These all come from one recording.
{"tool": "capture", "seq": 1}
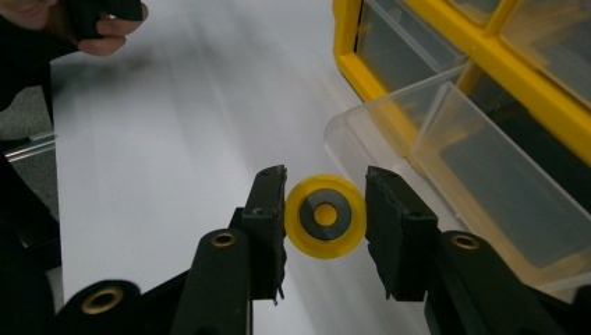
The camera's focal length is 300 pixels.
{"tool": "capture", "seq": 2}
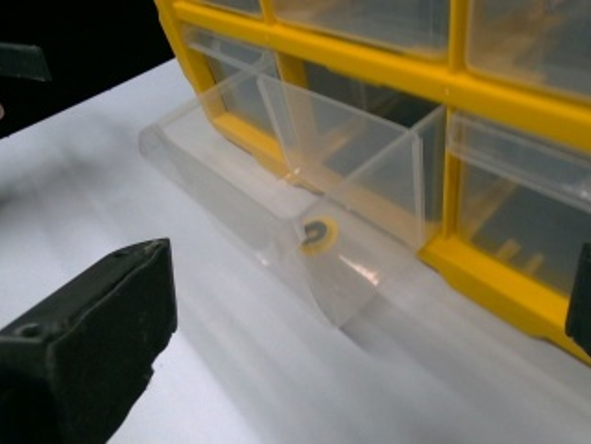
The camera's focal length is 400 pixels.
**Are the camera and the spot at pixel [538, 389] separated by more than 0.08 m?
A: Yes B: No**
A

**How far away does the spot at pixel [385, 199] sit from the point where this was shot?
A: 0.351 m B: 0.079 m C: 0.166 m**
C

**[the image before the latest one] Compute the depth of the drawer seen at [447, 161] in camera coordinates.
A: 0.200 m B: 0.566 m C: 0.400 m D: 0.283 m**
A

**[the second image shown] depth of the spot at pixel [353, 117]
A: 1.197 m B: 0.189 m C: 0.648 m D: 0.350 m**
B

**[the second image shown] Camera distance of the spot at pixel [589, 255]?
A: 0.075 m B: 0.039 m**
A

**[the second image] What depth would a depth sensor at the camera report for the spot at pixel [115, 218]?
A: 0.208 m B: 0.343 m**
B

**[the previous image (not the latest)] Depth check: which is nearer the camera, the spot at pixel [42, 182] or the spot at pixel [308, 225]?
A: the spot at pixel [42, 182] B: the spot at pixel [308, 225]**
B

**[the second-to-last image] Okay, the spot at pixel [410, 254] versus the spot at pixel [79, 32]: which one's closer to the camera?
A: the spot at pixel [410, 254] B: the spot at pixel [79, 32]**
A

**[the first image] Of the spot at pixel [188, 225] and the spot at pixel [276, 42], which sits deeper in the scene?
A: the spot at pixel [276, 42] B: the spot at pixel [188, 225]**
A

